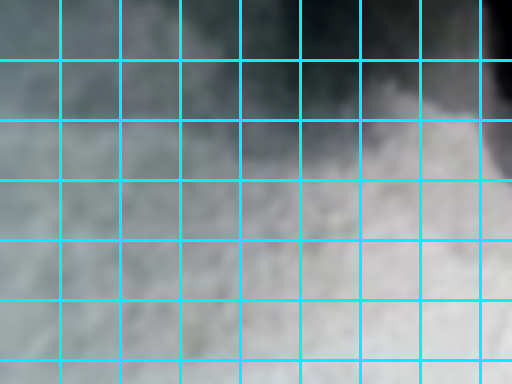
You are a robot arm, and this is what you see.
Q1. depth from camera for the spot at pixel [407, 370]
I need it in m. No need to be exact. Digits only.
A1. 0.07

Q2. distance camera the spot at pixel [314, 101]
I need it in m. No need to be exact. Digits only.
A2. 0.07

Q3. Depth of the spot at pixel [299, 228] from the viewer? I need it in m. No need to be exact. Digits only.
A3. 0.07

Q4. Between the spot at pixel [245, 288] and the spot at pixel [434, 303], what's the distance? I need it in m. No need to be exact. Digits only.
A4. 0.03

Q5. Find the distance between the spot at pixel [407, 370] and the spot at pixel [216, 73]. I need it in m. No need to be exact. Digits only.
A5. 0.05

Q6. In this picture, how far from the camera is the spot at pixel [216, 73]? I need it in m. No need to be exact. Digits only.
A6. 0.07

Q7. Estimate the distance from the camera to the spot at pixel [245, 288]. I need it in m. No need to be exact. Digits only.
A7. 0.06

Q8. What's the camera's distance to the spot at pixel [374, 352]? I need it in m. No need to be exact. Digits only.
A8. 0.07

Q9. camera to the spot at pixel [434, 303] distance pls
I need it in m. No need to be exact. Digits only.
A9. 0.07

